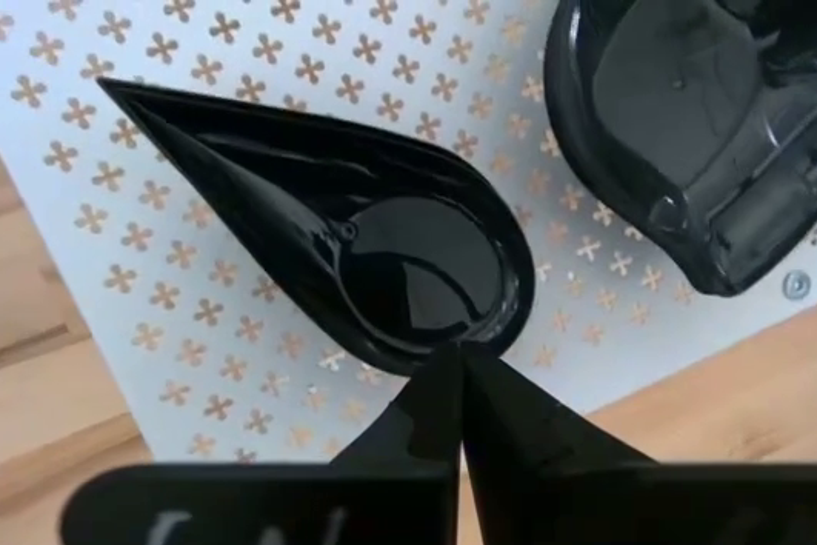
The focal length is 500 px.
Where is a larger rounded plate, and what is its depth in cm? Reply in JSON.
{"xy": [705, 140], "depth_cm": 11.6}
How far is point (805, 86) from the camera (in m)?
0.12
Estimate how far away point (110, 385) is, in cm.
25.4
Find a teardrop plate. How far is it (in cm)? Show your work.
Pixel: (337, 217)
Edge pixels: (257, 259), (385, 131)
Apparent size = √((385 - 257)² + (259 - 131)²) = 181 px
Physical size ≈ 4.1 cm
Depth = focal length · physical size / apparent size = 500 · 4.1 / 181 = 11.3 cm
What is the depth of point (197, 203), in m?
0.13
